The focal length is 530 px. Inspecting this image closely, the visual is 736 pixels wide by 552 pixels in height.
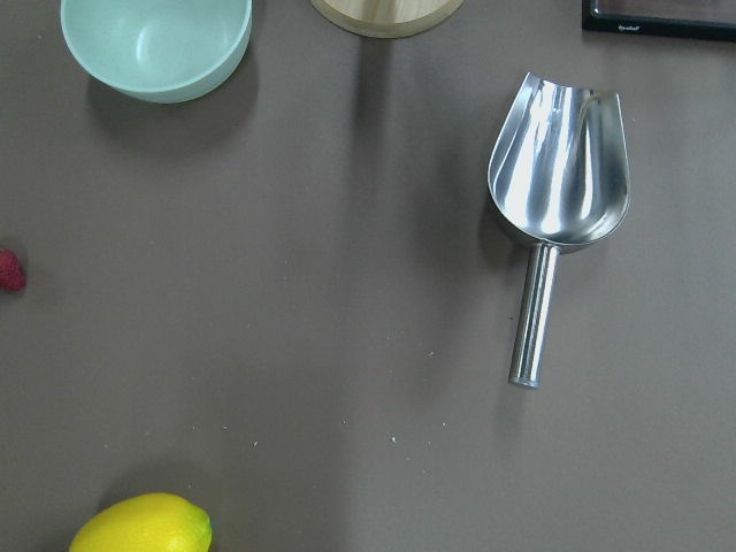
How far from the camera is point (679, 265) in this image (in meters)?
0.391

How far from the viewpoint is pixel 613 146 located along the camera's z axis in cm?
37.5

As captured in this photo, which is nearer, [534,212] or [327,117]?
[534,212]

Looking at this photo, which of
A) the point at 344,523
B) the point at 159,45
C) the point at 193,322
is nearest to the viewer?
the point at 344,523

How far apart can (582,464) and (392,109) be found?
0.965 ft

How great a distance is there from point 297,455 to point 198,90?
0.881ft

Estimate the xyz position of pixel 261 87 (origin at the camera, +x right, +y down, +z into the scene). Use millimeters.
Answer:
(-85, -147, 418)

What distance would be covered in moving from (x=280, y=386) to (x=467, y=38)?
1.006ft

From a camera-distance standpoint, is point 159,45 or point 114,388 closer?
point 114,388

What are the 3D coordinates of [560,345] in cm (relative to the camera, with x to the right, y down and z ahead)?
(13.8, 5.1, 38.3)

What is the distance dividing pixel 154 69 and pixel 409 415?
1.073ft

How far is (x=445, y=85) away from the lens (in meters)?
0.417

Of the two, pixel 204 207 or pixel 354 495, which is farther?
pixel 204 207

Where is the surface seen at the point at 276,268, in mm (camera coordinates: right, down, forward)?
(-69, -4, 395)

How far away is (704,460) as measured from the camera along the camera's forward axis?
36.9 cm

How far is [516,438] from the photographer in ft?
1.224

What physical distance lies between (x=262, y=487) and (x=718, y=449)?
0.319m

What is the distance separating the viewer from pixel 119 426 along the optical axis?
378 millimetres

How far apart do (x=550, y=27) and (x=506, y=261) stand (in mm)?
195

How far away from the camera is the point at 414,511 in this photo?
0.366 m

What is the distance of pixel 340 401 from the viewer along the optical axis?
37.9cm

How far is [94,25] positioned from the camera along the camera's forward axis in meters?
0.389

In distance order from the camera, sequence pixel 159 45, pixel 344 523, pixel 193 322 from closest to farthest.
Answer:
pixel 344 523 < pixel 193 322 < pixel 159 45
